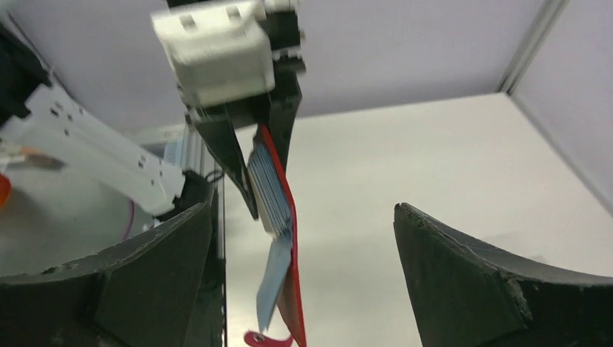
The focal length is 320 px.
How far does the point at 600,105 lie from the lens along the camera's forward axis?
60.0 cm

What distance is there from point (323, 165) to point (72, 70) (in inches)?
21.00

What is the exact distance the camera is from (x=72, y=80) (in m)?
0.635

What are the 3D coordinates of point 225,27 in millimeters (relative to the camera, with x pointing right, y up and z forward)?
(-33, 60, 130)

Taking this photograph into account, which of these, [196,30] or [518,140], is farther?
[518,140]

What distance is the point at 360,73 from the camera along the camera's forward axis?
0.727 meters

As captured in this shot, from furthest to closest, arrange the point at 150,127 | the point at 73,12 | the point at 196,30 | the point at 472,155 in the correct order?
the point at 150,127, the point at 472,155, the point at 73,12, the point at 196,30

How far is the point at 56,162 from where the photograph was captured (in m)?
0.682

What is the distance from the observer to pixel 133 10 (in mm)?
550

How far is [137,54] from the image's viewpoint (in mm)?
613

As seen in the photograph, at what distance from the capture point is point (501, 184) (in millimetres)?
626

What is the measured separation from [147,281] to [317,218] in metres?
0.509

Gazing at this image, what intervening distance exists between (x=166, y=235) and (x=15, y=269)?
2.116ft

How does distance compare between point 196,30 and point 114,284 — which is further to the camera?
point 196,30

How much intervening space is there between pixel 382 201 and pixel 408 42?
1.150 feet

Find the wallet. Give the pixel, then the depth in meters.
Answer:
(278,197), 0.223 meters

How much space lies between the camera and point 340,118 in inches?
29.54

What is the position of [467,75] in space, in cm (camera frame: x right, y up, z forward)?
(39.4, 24.0, 78.0)
